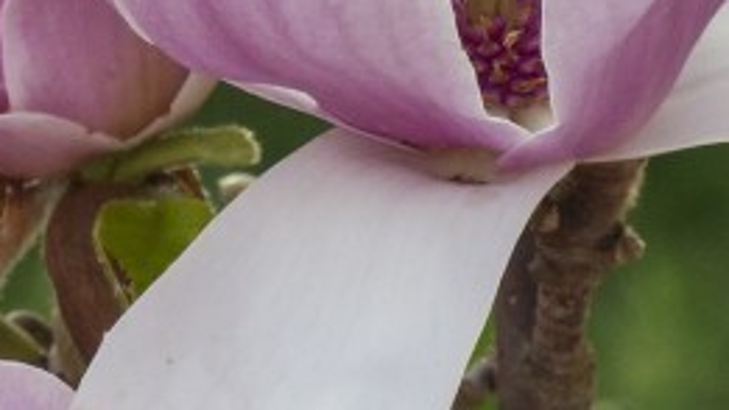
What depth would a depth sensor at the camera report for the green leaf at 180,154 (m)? 0.484 m
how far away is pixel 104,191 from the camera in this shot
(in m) 0.489 m
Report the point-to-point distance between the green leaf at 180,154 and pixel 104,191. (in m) 0.010 m
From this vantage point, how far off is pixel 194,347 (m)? 0.434 m
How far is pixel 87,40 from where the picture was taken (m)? 0.472 m
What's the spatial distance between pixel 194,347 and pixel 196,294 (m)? 0.006 m
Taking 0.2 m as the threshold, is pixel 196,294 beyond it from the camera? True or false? True
